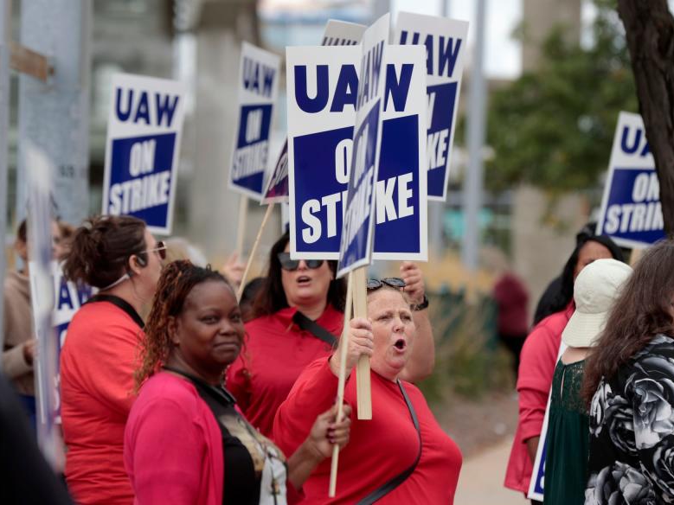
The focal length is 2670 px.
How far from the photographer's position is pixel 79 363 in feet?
32.2

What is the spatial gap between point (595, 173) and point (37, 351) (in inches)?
1284

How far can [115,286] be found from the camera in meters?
10.5

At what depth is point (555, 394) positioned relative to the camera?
10.5m

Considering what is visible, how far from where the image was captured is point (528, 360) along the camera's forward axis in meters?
12.0

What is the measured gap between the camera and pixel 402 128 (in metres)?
9.46

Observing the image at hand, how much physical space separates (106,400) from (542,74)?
33.7m

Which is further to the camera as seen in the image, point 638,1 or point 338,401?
point 638,1

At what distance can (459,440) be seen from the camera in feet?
89.6

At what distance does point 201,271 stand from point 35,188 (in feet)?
4.65

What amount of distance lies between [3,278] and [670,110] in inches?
143

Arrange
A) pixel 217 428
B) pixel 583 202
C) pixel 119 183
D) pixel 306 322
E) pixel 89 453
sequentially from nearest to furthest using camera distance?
1. pixel 217 428
2. pixel 89 453
3. pixel 306 322
4. pixel 119 183
5. pixel 583 202

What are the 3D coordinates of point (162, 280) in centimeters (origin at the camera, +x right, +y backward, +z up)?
(-54, -826, -9)

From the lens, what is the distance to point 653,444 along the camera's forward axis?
8250mm

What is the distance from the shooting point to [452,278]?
36.3 meters

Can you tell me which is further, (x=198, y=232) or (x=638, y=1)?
(x=198, y=232)

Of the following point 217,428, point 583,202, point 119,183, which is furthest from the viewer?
point 583,202

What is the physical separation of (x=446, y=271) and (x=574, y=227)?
11459mm

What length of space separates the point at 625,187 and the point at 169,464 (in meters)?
9.48

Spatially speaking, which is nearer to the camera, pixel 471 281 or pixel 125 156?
pixel 125 156

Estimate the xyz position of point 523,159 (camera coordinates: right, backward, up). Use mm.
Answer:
(2973, -42446, 1480)

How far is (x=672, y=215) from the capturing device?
45.5 feet

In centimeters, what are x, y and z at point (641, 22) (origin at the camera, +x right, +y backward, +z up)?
(158, -1386, 120)
